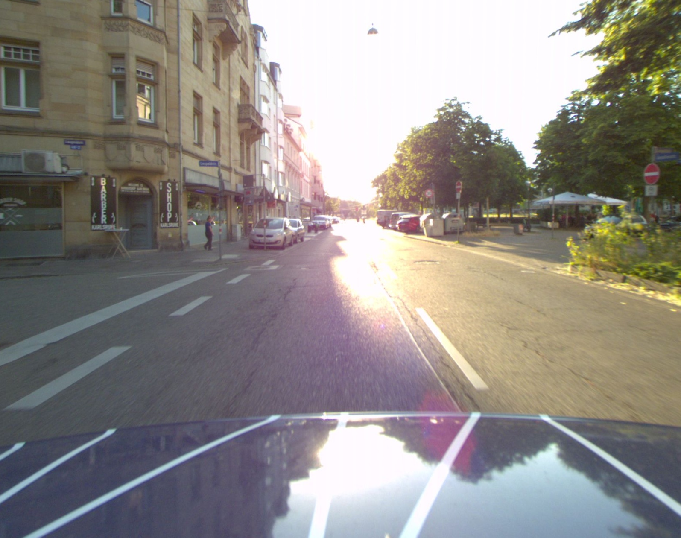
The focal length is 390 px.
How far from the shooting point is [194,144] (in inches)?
715

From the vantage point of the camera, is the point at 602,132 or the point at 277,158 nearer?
the point at 602,132

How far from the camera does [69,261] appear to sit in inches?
549

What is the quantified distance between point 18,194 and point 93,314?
13214mm

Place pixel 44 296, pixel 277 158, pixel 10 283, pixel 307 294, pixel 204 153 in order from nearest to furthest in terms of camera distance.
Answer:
pixel 307 294
pixel 44 296
pixel 10 283
pixel 204 153
pixel 277 158

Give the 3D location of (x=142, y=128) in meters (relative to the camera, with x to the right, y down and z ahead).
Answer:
(-7.54, -5.40, 14.38)

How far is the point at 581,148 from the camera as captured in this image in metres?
31.0

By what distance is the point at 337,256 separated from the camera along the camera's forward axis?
53.3 feet

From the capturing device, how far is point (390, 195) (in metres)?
47.5

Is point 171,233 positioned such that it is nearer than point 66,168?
No

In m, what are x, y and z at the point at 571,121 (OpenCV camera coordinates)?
(19.40, -12.37, 30.92)

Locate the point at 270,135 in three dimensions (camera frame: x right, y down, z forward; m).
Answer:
(-6.47, -12.57, 35.23)

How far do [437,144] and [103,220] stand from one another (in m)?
23.3

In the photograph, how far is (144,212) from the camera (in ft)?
54.6

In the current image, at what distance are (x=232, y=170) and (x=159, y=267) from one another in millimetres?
12208

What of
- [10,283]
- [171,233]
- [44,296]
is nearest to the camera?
[44,296]

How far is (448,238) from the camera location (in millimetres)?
24105

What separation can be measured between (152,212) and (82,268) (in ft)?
12.4

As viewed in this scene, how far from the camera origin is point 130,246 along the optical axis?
1677 centimetres

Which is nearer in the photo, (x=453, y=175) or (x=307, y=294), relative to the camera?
(x=307, y=294)

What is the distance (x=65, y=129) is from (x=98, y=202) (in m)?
2.75

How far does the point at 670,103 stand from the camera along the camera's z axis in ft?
75.7

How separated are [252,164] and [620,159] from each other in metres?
25.5
